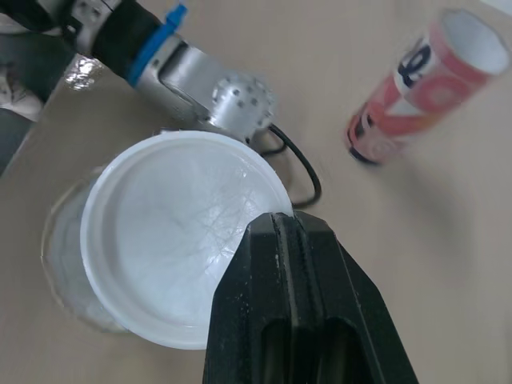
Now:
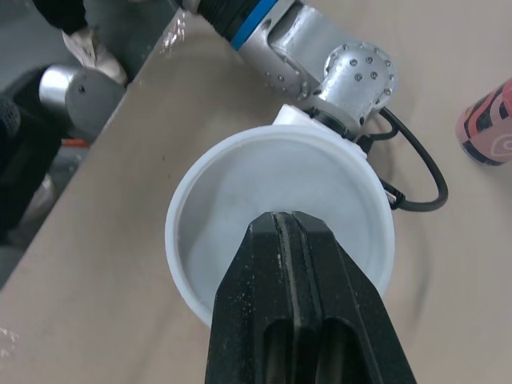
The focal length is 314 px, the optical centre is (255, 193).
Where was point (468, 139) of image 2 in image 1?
[352, 146]
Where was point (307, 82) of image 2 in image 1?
[199, 110]
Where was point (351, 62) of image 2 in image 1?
[234, 91]
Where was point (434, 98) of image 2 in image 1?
[321, 114]
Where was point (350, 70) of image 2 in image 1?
[234, 99]
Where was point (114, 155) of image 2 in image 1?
[19, 192]
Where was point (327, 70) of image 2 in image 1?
[215, 99]
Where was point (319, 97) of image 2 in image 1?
[209, 123]
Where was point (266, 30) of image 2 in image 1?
[156, 69]
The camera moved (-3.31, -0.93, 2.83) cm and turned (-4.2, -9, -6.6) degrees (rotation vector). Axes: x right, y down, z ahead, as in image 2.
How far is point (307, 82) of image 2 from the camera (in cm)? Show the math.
In image 1: (199, 110)
Lens distortion: small
With the camera's turn undone = (199, 110) rotated by (4.2, 9, 6.6) degrees = (259, 83)
Disparity in x = 259 - 307 = -48 px
Pixels from centre = 259 - 255 = 4 px
Depth = (focal length · move right - pixels from centre · move ahead) / disparity = (314 · (-3.31) - 4 · 2.83) / (-48) = (-1039.34 - 11.32) / (-48) = -1050.66 / (-48) = 21.9 cm
